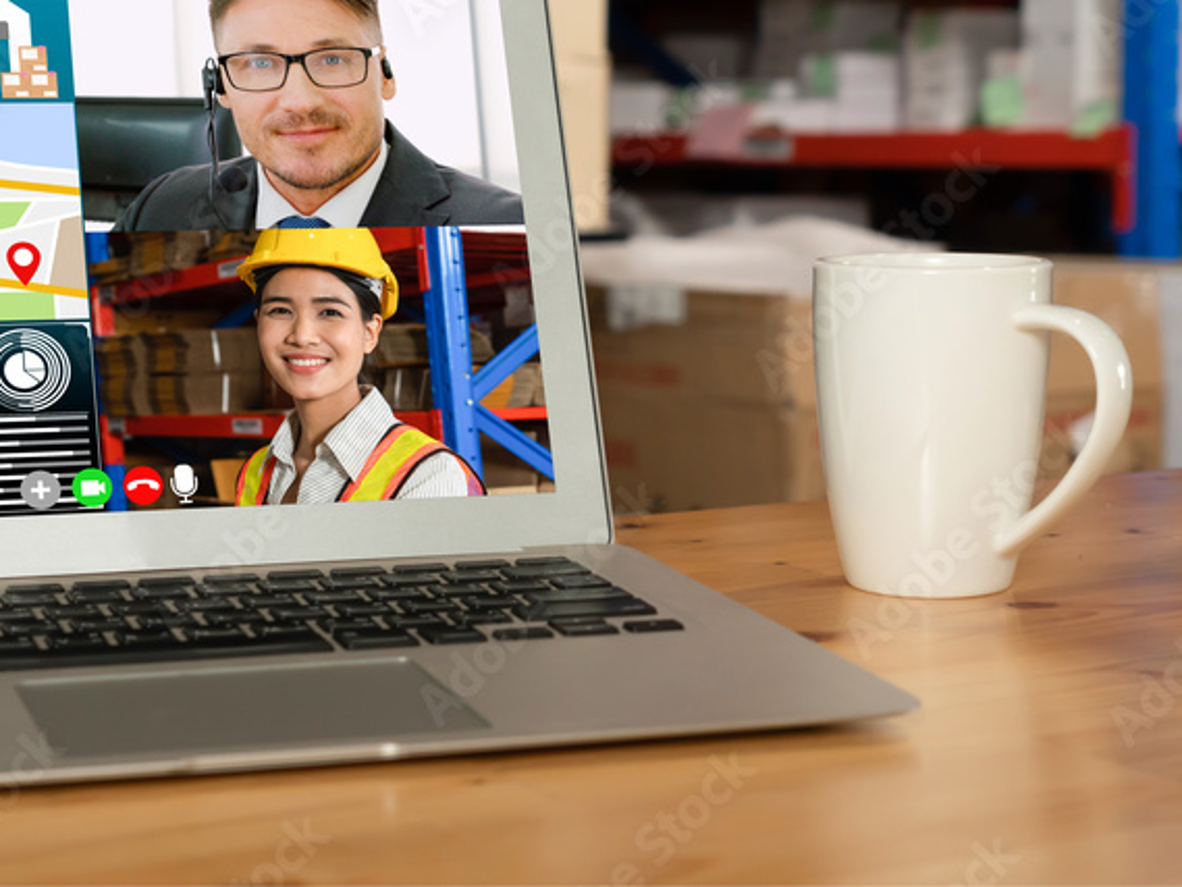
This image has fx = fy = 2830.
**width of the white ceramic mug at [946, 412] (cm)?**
roughly 8.8 cm

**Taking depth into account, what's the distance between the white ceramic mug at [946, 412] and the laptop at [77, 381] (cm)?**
roughly 25.0 cm

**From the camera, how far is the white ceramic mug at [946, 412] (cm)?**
roughly 81.1 cm

